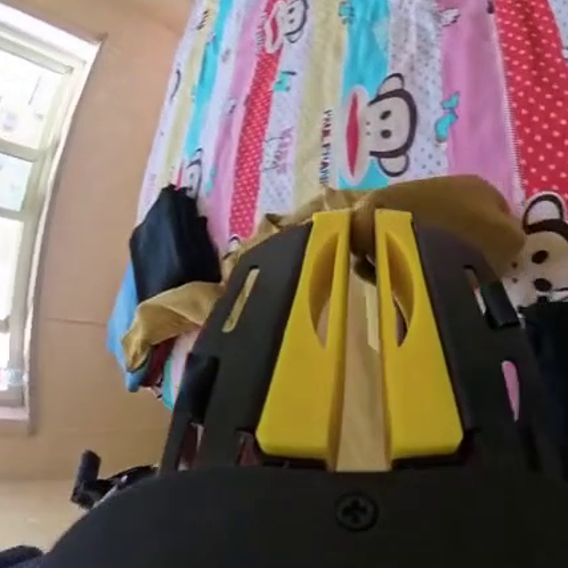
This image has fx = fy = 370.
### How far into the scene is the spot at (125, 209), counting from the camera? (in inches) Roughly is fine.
roughly 61 in

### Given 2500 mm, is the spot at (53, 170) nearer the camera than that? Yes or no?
yes

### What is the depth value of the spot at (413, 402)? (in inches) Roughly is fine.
roughly 3 in

